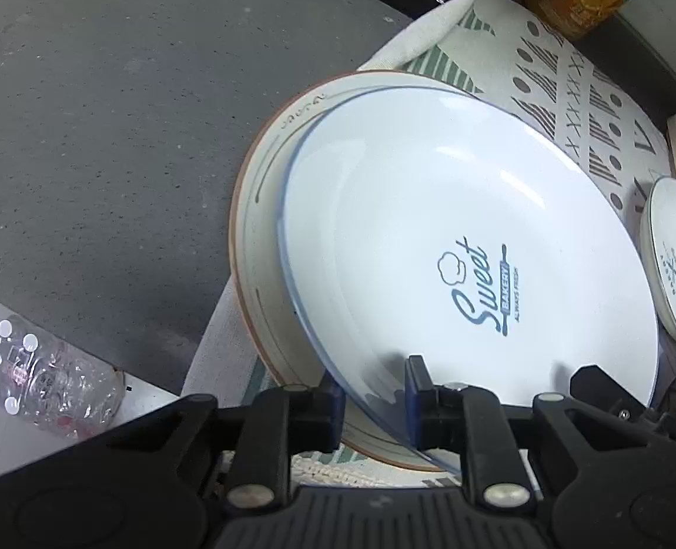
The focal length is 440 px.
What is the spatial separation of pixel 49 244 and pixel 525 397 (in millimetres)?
222

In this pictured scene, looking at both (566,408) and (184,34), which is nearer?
(566,408)

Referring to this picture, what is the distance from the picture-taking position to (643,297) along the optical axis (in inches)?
7.61

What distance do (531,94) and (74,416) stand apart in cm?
35.9

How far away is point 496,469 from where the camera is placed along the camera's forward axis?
0.213 feet

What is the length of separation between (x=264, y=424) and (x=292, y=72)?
0.676 ft

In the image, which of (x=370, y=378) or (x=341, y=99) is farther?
(x=341, y=99)

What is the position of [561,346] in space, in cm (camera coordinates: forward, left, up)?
(19.0, -10.8, -3.6)

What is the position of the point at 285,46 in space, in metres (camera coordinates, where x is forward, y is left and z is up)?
(0.234, 0.033, 0.135)

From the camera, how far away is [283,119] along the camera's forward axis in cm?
17.4

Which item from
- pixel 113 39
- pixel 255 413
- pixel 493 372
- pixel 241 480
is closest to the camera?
pixel 241 480

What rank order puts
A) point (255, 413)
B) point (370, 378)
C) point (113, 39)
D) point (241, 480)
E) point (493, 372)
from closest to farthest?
point (241, 480) → point (255, 413) → point (370, 378) → point (493, 372) → point (113, 39)

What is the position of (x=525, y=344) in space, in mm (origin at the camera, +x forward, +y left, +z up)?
(186, -85, -33)

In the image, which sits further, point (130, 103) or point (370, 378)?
point (130, 103)

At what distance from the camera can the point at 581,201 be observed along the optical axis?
208mm

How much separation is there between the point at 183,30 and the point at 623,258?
11.00 inches

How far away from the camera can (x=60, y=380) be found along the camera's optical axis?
15.2cm

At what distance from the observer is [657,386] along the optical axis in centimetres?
27.2

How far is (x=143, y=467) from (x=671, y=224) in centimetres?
44.1

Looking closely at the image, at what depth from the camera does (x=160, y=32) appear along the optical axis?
0.207 metres

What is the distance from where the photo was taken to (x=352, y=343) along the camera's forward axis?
15.3 centimetres

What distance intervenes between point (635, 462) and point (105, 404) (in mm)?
180

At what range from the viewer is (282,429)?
82 mm
